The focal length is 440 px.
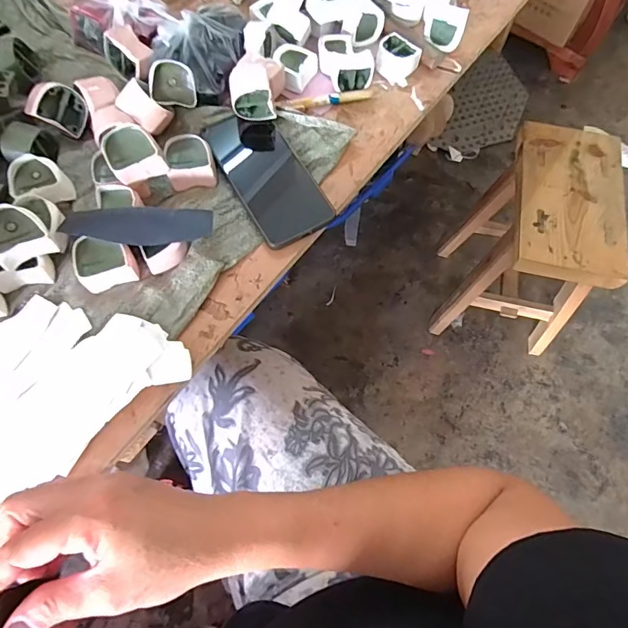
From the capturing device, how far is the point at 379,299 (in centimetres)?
119.8

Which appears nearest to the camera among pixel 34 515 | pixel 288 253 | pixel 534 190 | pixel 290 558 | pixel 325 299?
pixel 34 515

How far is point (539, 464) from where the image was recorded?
1028mm

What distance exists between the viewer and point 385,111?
519 millimetres

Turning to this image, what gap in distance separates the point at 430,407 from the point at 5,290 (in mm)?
906

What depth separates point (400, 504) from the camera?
0.311m

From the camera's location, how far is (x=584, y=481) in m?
1.009

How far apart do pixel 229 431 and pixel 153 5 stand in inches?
19.30

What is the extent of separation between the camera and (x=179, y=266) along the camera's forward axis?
1.415 ft

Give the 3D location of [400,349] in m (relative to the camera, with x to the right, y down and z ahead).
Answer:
(0.226, 0.093, 1.141)

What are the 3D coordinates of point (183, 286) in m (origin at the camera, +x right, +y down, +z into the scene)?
(-0.121, -0.026, 0.424)

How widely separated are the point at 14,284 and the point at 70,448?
0.539ft

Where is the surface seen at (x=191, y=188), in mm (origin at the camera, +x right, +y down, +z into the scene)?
(-127, -131, 473)

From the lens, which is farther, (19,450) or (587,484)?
(587,484)

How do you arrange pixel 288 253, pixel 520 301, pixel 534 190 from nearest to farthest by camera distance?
pixel 288 253 → pixel 534 190 → pixel 520 301

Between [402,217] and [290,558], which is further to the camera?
[402,217]

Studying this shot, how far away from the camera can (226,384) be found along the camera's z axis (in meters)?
0.548

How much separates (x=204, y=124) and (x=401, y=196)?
35.33 inches

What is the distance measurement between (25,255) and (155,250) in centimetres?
10.6

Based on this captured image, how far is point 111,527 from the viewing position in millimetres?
241

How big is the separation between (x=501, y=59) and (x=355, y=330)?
3.705 ft

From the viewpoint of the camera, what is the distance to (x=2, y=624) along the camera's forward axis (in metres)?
0.240

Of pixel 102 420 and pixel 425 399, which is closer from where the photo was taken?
pixel 102 420
